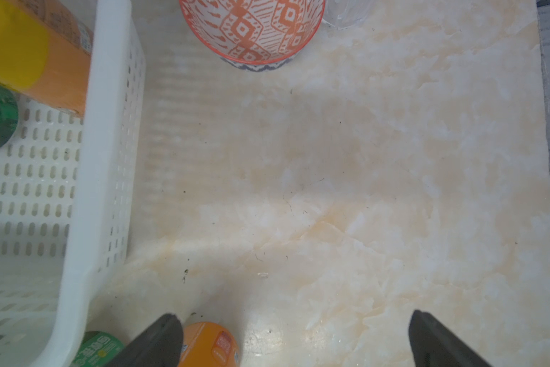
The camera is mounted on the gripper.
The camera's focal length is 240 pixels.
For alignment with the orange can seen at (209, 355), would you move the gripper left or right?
left

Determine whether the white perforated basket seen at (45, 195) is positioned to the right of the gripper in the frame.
no

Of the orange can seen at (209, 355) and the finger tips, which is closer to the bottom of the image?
the orange can seen at (209, 355)

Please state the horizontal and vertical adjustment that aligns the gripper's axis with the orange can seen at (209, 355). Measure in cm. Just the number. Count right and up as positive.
-6.5, -10.0

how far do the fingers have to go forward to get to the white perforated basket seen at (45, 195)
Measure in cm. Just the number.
11.8

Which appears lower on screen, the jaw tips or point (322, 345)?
point (322, 345)

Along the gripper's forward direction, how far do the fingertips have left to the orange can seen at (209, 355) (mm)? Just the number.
41

